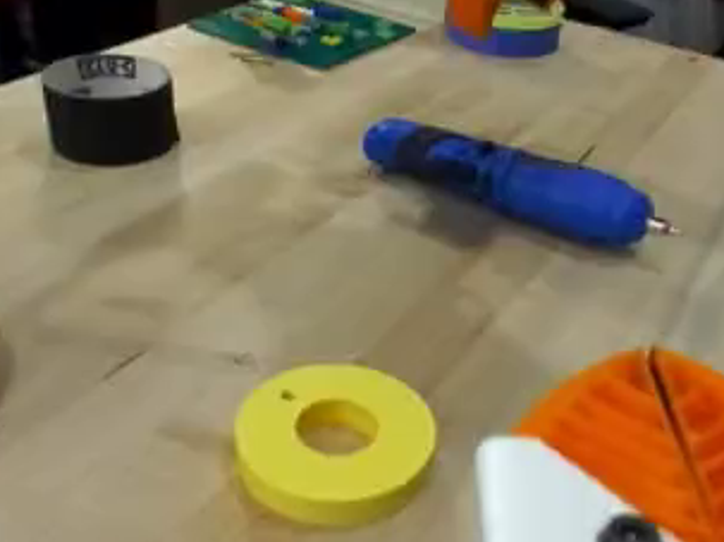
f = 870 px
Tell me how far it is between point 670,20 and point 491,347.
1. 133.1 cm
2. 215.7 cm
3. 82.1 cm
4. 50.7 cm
1.
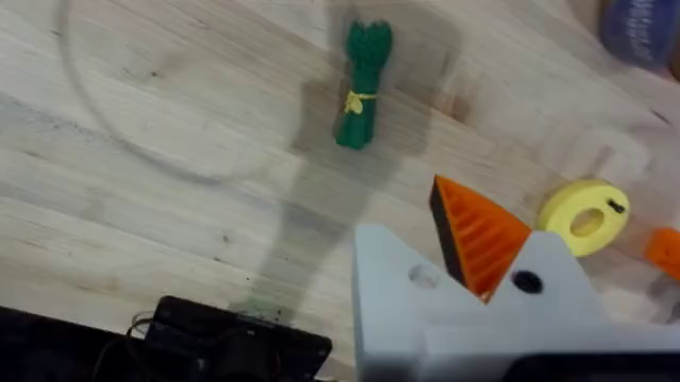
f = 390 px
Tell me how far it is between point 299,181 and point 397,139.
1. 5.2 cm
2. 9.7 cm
2.
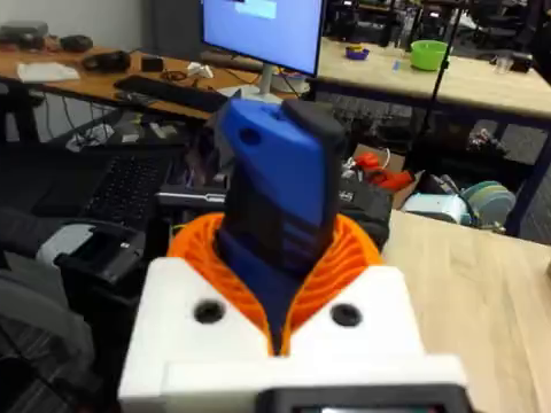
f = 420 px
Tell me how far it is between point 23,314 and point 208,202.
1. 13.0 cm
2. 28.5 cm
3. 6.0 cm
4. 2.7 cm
2.
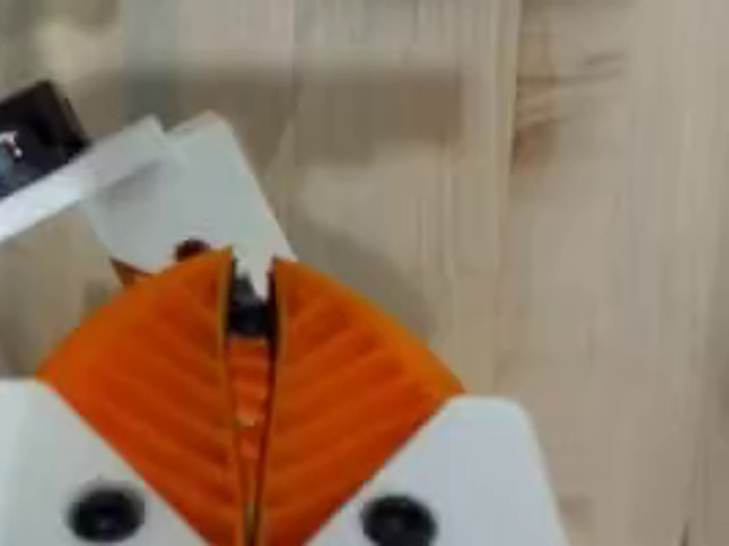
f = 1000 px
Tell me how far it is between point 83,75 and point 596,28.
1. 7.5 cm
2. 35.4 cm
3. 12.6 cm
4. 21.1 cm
4.
